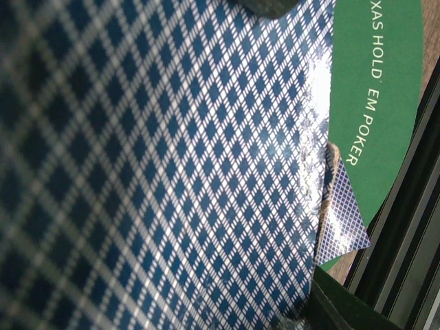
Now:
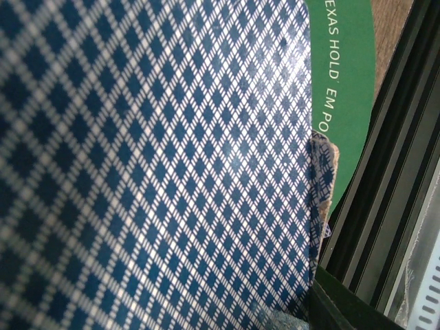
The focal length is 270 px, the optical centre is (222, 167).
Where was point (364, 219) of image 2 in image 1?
[403, 230]
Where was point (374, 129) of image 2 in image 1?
[418, 133]
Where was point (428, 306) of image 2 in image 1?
out of view
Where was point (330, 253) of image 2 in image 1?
[366, 261]
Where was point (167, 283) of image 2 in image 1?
moved
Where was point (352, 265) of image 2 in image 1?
[389, 278]
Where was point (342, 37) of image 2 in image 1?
[387, 34]
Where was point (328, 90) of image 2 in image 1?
[371, 92]
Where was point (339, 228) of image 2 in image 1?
[377, 238]
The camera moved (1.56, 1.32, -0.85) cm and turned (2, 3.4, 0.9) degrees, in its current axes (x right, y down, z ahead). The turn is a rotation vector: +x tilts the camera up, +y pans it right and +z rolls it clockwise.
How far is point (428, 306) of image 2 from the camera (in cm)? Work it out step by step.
In image 1: out of view, so can't triangulate
Depth: about 27.9 cm
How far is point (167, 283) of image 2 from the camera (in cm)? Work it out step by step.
In image 1: it moved, so can't triangulate
Depth: about 4.2 cm
